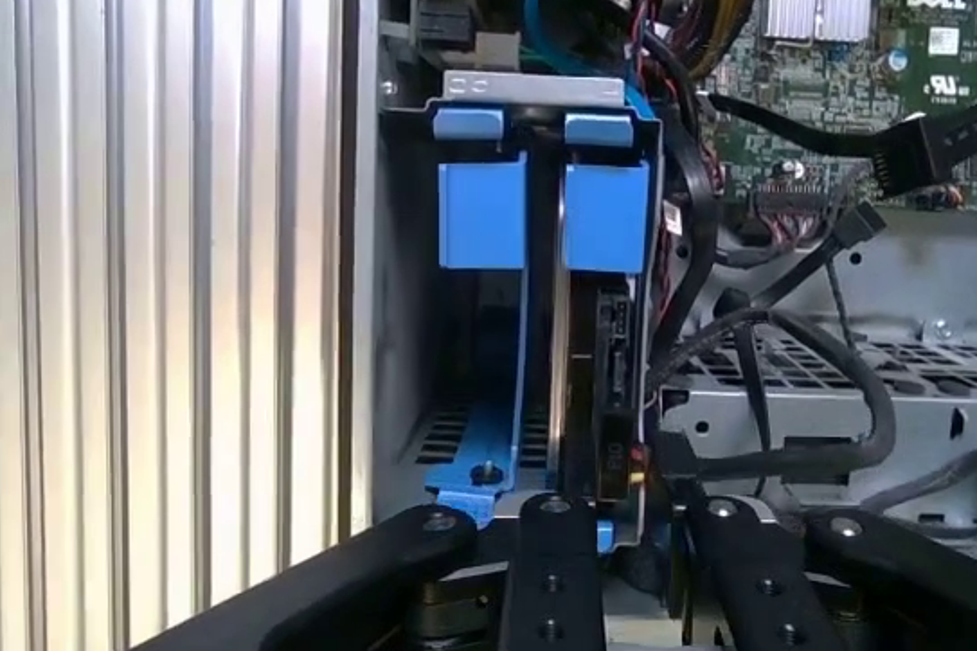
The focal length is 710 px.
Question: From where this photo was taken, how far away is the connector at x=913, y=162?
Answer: 14.1 centimeters

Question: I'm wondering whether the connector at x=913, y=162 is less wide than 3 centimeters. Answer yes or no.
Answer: yes

